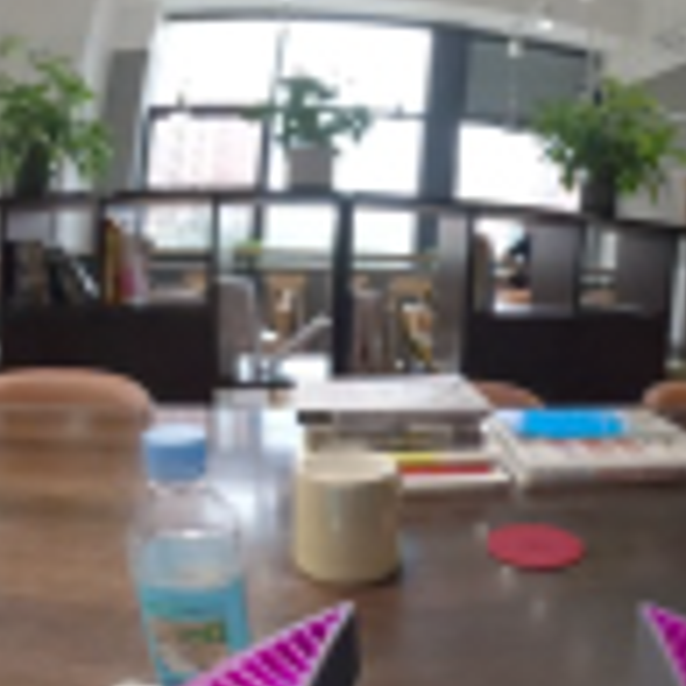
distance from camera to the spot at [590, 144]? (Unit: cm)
approx. 188.4 cm
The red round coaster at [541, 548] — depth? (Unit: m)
approx. 0.511 m
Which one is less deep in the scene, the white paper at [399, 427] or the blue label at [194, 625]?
the blue label
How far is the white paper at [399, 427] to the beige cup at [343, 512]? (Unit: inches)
approx. 10.4 in
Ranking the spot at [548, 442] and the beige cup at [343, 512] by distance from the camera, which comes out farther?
the spot at [548, 442]
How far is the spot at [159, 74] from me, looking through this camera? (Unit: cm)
approx. 620.4 cm
